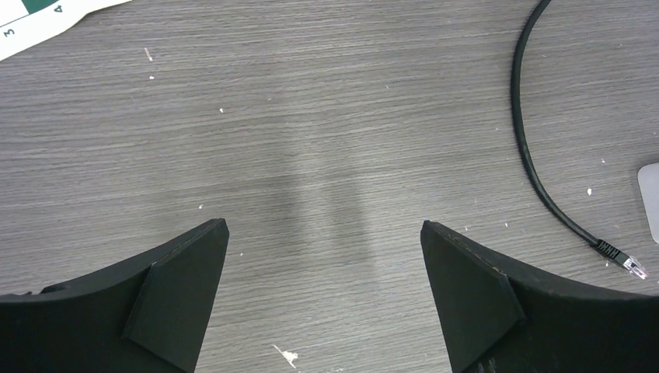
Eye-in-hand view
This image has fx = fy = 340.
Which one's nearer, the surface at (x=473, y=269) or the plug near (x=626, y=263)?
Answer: the surface at (x=473, y=269)
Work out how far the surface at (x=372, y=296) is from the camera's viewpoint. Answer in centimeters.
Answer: ~25.4 centimeters
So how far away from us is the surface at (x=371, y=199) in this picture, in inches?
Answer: ~10.1 inches
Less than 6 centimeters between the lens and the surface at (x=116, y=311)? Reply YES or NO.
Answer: NO
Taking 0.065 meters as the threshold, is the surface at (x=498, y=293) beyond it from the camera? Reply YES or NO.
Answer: YES
